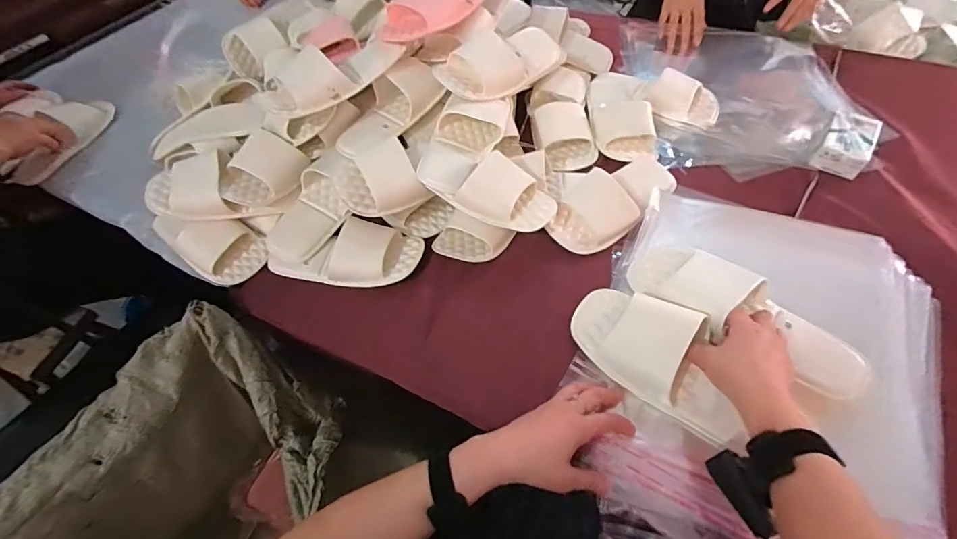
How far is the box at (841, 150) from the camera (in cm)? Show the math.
Edges: (857, 113), (836, 176)
Physical size across the line of sight ~ 10.4 cm
Size in the image = sqrt((857 - 836)**2 + (176 - 113)**2) = 66 px
Focal length ~ 450 px
Distance = focal length * physical size / size in the image = 450 * 10.4 / 66 = 70.9 cm
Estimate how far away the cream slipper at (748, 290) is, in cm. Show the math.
Edges: (637, 259), (871, 376)
Physical size across the line of sight ~ 31.9 cm
Size in the image = sqrt((871 - 637)**2 + (376 - 259)**2) = 262 px
Distance = focal length * physical size / size in the image = 450 * 31.9 / 262 = 54.8 cm
